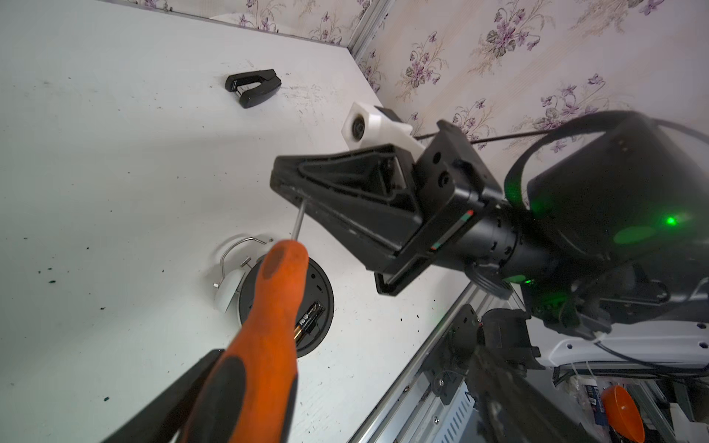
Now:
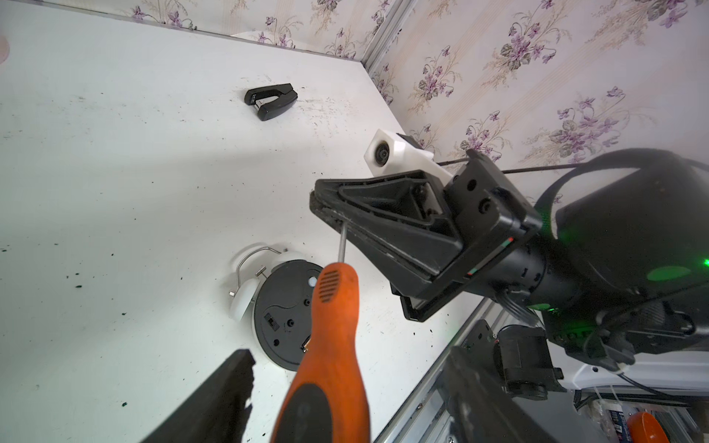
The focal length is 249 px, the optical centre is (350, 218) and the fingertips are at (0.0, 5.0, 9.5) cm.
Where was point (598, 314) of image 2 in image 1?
[573, 283]
